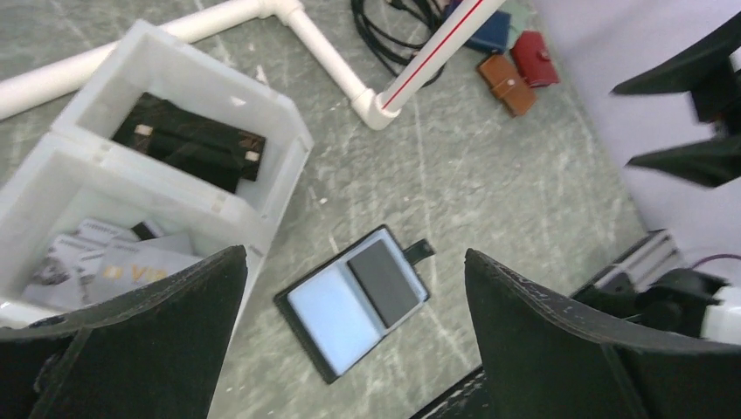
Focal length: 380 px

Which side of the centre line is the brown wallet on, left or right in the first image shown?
Right
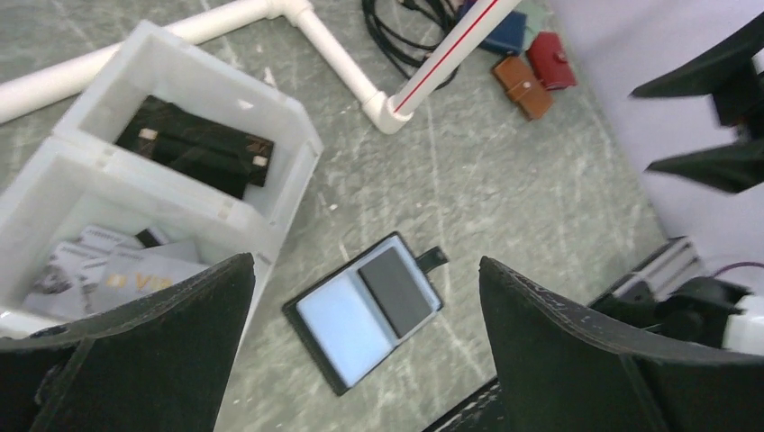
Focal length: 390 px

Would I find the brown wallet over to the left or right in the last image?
Right
